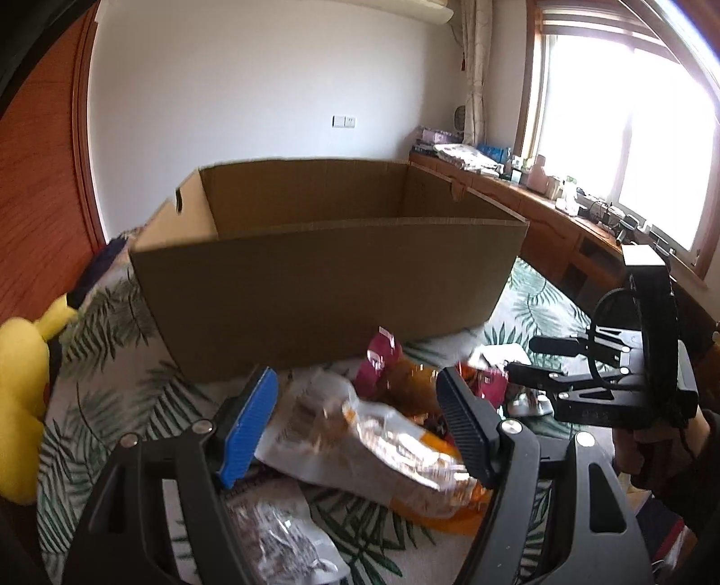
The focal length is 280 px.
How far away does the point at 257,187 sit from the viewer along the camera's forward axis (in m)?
0.324

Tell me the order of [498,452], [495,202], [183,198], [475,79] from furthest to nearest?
[475,79] → [495,202] → [183,198] → [498,452]

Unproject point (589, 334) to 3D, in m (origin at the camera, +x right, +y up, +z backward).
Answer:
(0.223, -0.035, -0.195)

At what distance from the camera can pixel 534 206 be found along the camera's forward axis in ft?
3.700

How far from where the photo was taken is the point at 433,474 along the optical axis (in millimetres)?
131

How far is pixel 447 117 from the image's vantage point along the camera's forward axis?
1923mm

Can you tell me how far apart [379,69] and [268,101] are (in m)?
0.846

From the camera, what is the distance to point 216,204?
1.034 ft

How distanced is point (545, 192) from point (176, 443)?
1.835 m

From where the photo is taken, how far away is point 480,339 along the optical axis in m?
0.265

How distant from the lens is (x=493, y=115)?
5.041 feet

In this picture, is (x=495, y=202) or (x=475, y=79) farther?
(x=475, y=79)

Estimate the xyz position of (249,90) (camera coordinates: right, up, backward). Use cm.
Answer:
(-72.2, 138.5, -135.0)

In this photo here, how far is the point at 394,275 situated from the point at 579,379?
6.11 inches

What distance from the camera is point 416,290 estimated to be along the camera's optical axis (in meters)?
0.205

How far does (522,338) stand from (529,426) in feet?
0.382

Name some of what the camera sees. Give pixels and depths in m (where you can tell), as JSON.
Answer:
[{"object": "wooden counter", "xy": [563, 225], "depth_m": 0.999}, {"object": "open cardboard box", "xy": [329, 279], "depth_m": 0.169}, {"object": "yellow plush toy", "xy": [18, 387]}]

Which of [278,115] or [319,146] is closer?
[278,115]
